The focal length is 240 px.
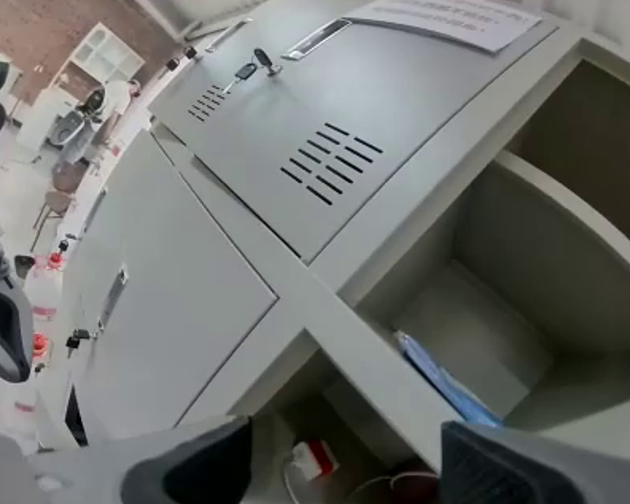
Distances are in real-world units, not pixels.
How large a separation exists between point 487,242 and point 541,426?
0.310m

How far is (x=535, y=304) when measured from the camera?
0.319 m

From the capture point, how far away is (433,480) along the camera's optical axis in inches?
11.19

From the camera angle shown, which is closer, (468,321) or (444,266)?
(468,321)

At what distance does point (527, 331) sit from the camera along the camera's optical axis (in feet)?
1.245

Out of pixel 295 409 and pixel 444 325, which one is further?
pixel 444 325

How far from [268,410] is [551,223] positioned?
44.9 cm

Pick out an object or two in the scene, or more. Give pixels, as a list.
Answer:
- cable (315, 465)

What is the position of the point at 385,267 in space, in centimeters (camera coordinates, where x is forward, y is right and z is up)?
(16.6, 5.0, -1.0)

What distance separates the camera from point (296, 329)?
154 millimetres

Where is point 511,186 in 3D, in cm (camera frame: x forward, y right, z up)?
(20.0, 19.3, 7.5)

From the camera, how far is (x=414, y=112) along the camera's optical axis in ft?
0.593

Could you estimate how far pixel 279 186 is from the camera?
206mm

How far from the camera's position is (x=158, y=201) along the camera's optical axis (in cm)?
31.5

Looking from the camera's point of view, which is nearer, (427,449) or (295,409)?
(427,449)

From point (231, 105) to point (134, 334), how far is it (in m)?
0.305

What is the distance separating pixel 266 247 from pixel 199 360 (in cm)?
11.3

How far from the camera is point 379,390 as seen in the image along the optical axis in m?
0.118
